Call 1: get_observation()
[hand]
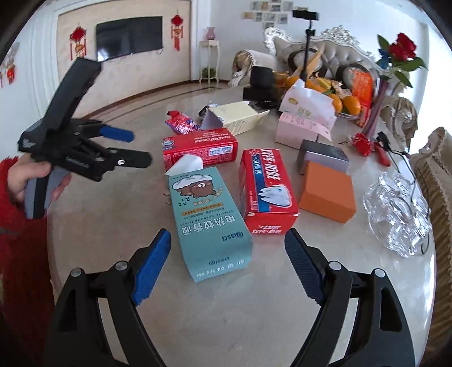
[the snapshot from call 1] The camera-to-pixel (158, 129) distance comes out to thirty-three centimetres.
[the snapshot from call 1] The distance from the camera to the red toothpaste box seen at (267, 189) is sixteen centimetres.
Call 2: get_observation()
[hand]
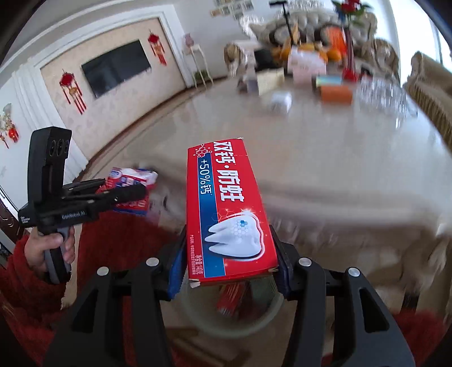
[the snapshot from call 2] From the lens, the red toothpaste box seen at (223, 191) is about twelve centimetres away.
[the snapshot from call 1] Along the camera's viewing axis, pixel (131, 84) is two hundred thirty-two centimetres out.
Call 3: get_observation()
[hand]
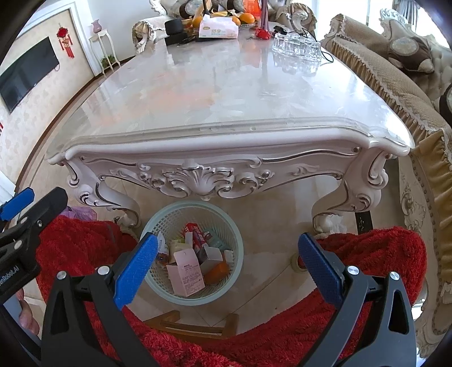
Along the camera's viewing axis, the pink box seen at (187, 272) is thirty-six centimetres out.
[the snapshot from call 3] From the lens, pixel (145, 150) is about twenty-two centimetres away.
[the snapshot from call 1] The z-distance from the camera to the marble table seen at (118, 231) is fifteen centimetres.
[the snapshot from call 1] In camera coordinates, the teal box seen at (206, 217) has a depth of twelve centimetres.
